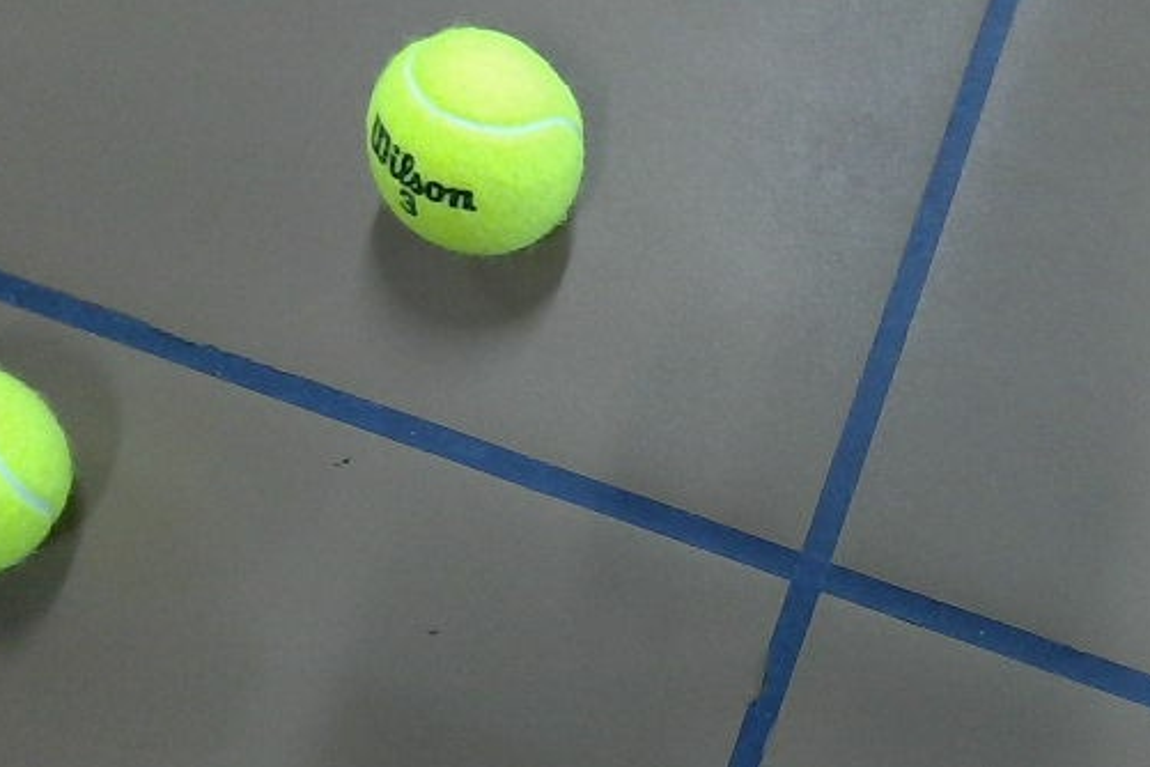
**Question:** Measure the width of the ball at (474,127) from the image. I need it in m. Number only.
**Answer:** 0.065

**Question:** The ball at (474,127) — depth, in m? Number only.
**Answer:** 0.308

